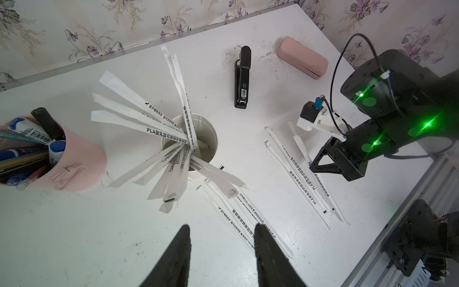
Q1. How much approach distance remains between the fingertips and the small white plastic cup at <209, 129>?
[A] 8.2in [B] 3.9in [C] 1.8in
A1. A

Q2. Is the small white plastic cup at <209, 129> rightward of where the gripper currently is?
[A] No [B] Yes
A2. A

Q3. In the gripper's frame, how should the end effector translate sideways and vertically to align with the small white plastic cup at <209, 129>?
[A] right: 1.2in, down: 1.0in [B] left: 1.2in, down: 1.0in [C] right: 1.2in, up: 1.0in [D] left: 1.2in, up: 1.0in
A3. B

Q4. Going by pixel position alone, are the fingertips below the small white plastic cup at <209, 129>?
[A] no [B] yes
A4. B

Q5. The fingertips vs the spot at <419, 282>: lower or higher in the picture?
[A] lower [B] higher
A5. B

